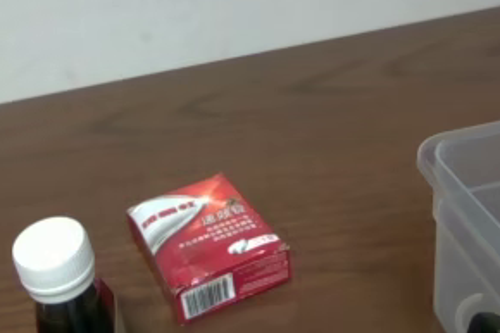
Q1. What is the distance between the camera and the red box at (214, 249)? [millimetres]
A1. I'd say 317 millimetres.

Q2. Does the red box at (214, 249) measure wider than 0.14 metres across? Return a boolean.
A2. False

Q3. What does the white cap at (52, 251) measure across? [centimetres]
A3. Roughly 2.9 centimetres.

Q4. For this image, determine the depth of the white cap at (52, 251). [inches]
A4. About 8.7 inches.

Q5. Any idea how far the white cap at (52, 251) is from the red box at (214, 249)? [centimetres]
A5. I'd say 12.0 centimetres.

